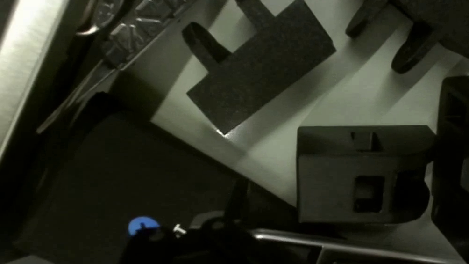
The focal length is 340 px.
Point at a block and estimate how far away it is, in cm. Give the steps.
Pixel: (361, 165)
Edges: (297, 174), (424, 174)
Span in the image = 424 - 297 = 127 px
Physical span ≈ 7.1 cm
Distance from the camera = focal length · physical span / span in the image = 340 · 7.1 / 127 = 19.0 cm
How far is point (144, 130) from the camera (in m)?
0.21
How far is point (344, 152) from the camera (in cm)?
18.4
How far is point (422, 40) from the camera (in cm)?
16.6
